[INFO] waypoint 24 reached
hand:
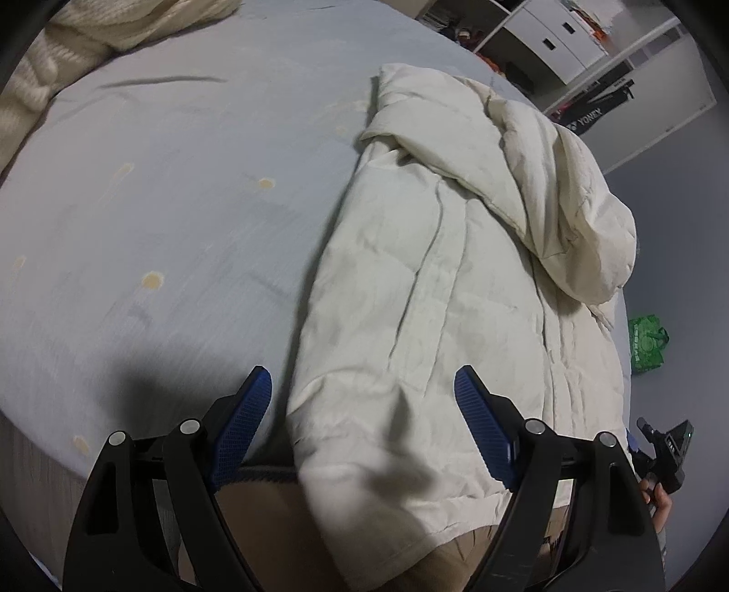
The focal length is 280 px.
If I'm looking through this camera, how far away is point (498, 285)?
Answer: The depth is 25.3 cm.
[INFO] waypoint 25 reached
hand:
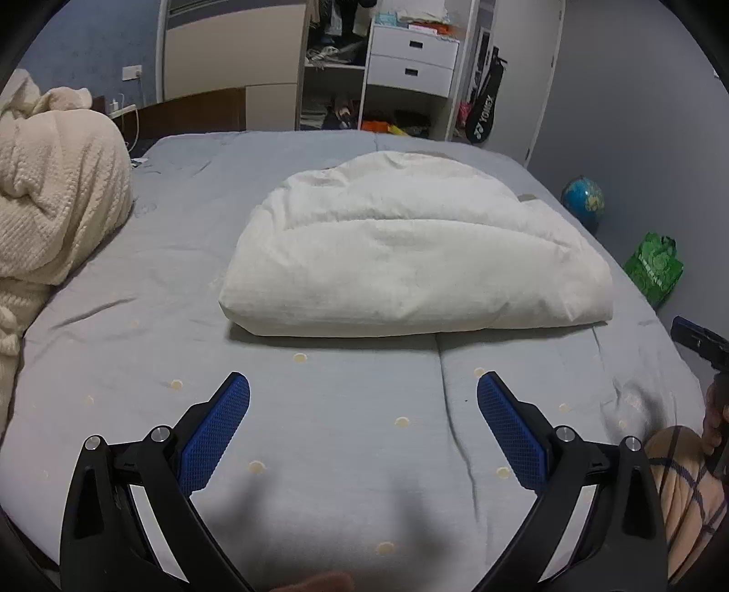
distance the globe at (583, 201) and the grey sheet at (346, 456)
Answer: They're about 173.6 cm apart.
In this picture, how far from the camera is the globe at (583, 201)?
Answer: It's about 117.1 cm away.
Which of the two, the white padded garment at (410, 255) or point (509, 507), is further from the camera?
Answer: The white padded garment at (410, 255), I'd say.
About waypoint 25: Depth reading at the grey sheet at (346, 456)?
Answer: About 18.5 cm from the camera.
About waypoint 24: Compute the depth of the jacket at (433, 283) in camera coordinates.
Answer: Around 21.8 cm.
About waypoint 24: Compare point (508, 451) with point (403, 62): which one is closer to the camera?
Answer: The closer one is point (508, 451).
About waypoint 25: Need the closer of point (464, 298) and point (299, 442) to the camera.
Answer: Point (299, 442), I think.
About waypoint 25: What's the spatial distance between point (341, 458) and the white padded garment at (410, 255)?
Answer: Straight line: 19.1 cm.
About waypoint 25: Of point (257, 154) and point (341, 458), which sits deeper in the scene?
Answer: The farther one is point (257, 154).
